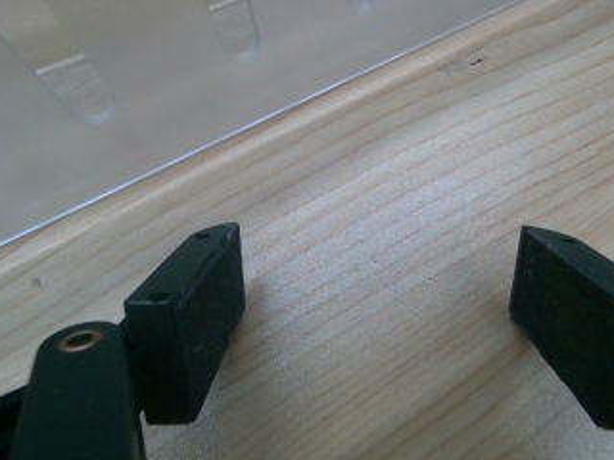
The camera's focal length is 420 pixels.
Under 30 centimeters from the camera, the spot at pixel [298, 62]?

Yes.

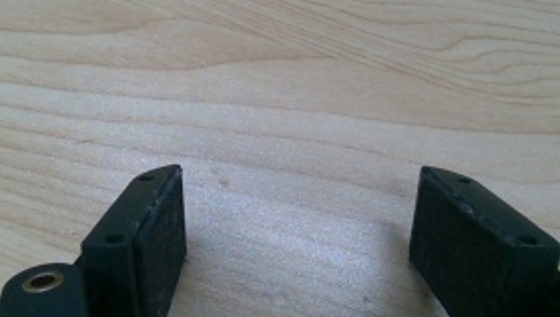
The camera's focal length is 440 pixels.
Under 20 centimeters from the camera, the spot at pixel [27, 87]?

Yes.

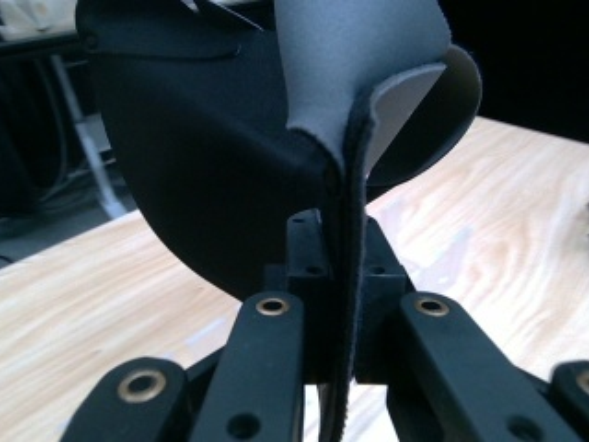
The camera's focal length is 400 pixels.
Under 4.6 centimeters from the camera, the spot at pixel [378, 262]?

No.

